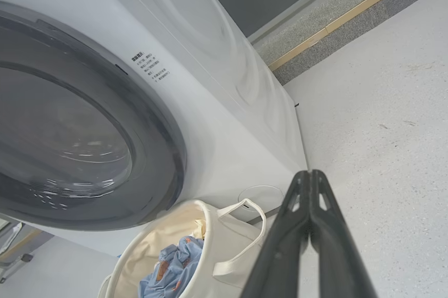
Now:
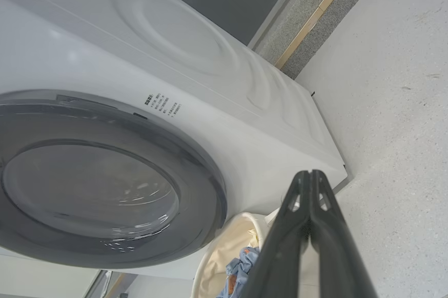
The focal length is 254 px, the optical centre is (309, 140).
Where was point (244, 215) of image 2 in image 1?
[196, 203]
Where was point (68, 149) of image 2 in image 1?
[31, 80]
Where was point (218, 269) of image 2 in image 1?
[150, 251]
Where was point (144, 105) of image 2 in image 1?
[131, 60]
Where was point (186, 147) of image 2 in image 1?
[160, 117]
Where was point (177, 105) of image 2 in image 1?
[165, 71]
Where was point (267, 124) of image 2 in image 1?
[247, 119]
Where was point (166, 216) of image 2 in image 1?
[111, 182]
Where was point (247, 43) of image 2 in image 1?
[247, 37]
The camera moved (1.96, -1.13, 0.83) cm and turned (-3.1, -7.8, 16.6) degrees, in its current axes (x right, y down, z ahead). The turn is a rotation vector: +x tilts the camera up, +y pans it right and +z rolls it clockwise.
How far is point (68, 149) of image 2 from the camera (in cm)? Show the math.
In image 1: (31, 80)
Lens distortion: too large to triangulate
Depth by eye ≈ 41.6 cm
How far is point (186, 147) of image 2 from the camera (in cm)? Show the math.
In image 1: (160, 117)
Lens distortion: small
Without the rotation = (160, 117) rotated by (3.1, 7.8, -16.6) degrees = (200, 141)
Disparity in x = 200 − 186 = 14 px
Pixels from centre = 200 − 309 = -109 px
Depth = (focal length × move right − pixels from centre × move ahead) / disparity = (254 × 1.96 − (-109) × 0.83) / 14 = (497.84 − (-90.47)) / 14 = 588.31 / 14 = 42.0 cm
